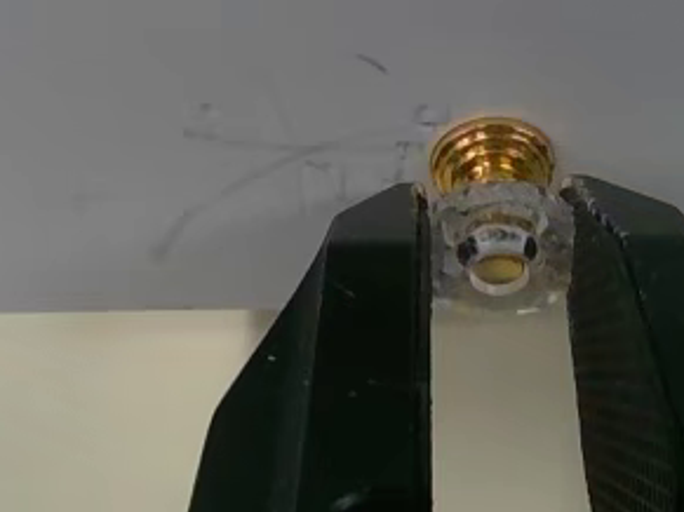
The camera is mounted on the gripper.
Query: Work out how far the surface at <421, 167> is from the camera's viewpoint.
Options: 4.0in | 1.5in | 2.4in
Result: 4.0in
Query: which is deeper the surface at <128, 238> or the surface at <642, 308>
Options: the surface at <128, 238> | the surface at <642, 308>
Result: the surface at <128, 238>
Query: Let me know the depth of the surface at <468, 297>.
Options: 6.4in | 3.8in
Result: 3.8in
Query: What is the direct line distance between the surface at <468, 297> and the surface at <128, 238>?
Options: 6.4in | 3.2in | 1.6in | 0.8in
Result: 1.6in
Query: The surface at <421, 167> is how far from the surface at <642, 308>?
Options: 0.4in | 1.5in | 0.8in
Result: 1.5in
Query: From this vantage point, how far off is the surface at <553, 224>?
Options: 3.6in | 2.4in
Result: 3.6in
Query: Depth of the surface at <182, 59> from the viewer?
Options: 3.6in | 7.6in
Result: 3.6in
